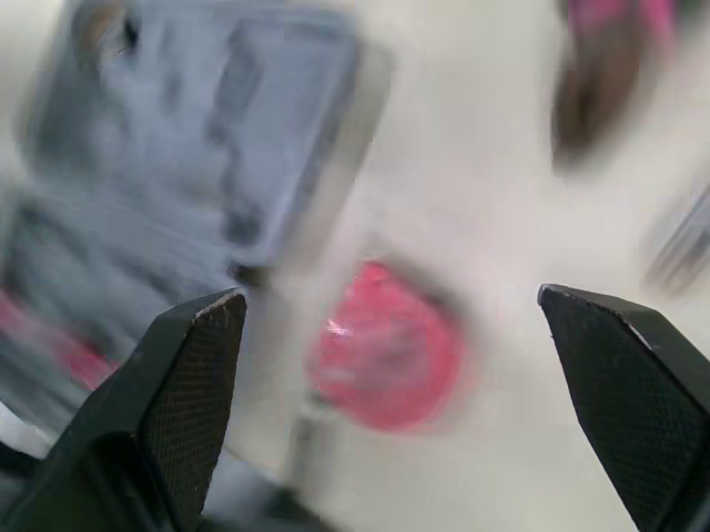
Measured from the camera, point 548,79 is 17.1 cm away.
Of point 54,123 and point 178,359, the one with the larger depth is point 54,123.
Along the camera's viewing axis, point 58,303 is 24.7 cm out.
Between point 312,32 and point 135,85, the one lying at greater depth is point 135,85.
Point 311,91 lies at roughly 20.6 cm from the camera.
